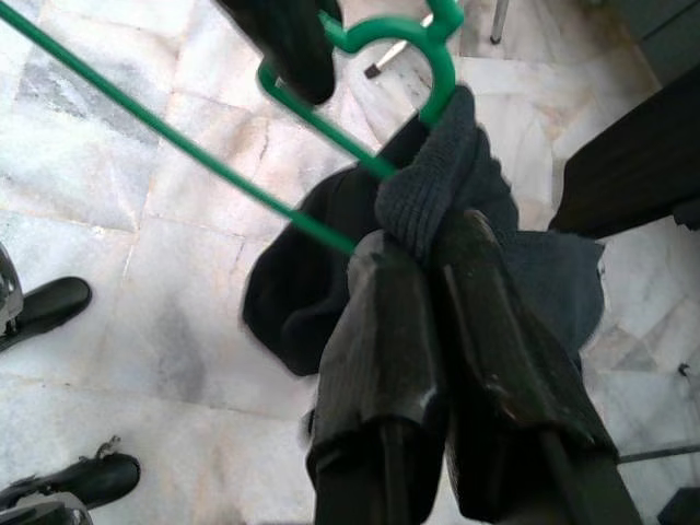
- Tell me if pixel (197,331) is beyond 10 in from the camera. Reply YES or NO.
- YES.
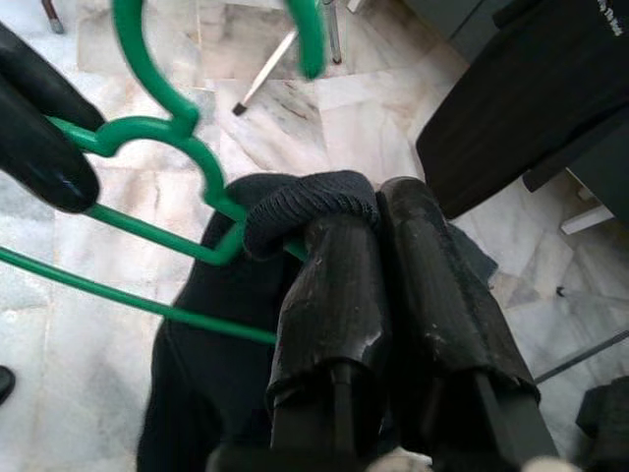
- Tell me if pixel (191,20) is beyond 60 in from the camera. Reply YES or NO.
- NO.
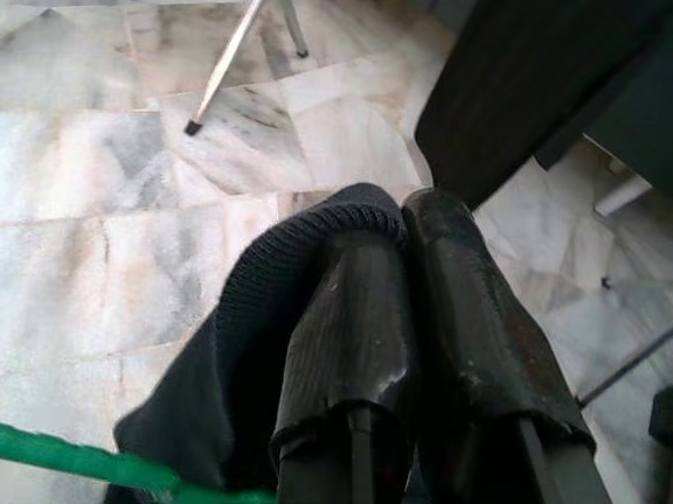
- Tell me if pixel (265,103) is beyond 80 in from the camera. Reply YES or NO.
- NO.
